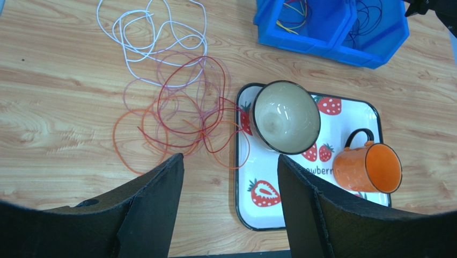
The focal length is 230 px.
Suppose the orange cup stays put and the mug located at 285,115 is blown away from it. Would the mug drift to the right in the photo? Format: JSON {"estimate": "no"}
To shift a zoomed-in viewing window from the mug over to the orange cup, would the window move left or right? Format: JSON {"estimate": "right"}
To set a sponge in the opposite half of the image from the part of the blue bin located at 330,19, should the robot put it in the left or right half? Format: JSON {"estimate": "left"}
